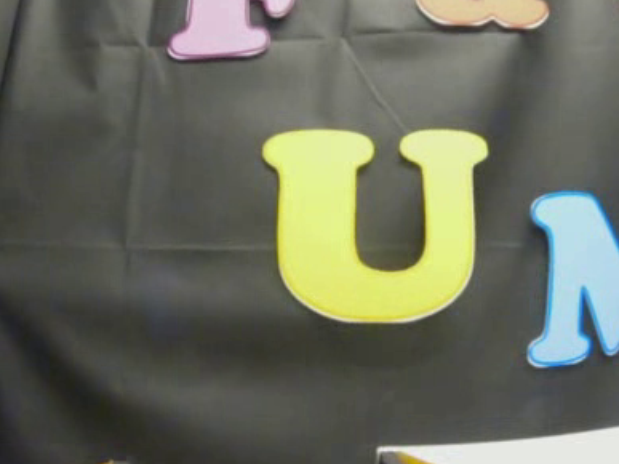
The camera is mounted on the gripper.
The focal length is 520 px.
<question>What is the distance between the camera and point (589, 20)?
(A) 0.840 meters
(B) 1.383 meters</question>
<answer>(A)</answer>
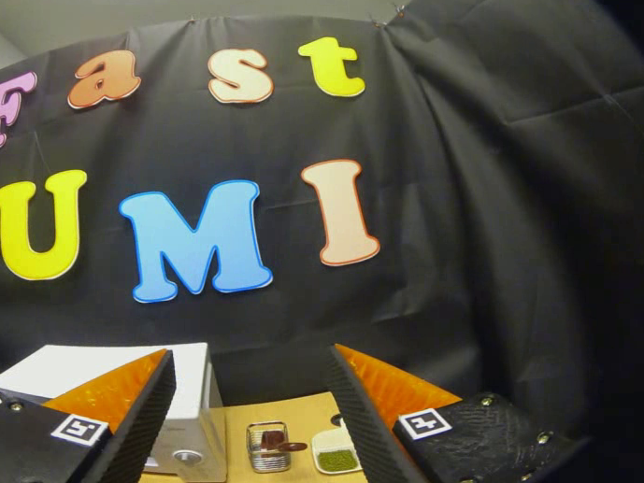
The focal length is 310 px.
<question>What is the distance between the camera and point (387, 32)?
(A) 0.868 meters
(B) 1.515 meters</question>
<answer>(A)</answer>
